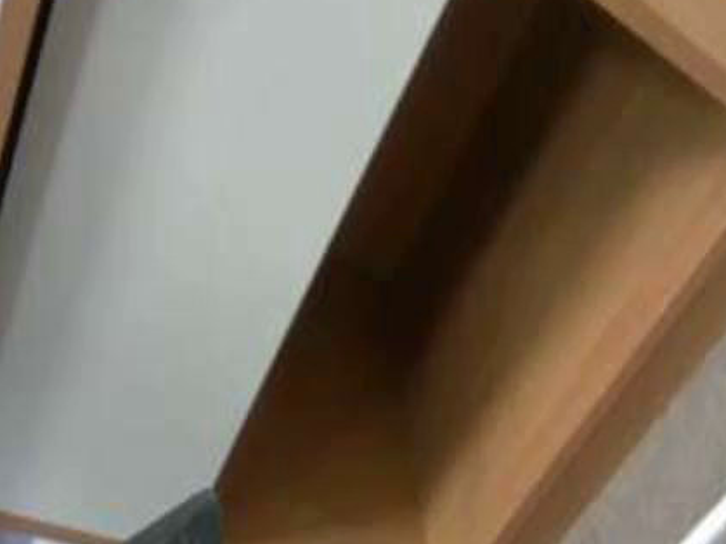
Between the spot at (110, 144) and the spot at (546, 283), the one that comes first in depth is the spot at (110, 144).
Comparing how far the spot at (709, 172) and the spot at (640, 440) are from the camera, the farther is the spot at (640, 440).
The spot at (475, 304) appears at a camera distance of 73.0 centimeters.
From the spot at (709, 172) to the spot at (110, 144) it is 35.1 centimeters.
The straight-line distance between the spot at (546, 283) and the spot at (669, 129) is 13.2 centimeters.
The range from the camera to the spot at (669, 129) is 56.6 centimeters.
As the crow flies, the spot at (475, 304) to the spot at (640, 440) is 18.0 centimeters.
The spot at (593, 255) appears at a camera distance of 60.7 centimeters.
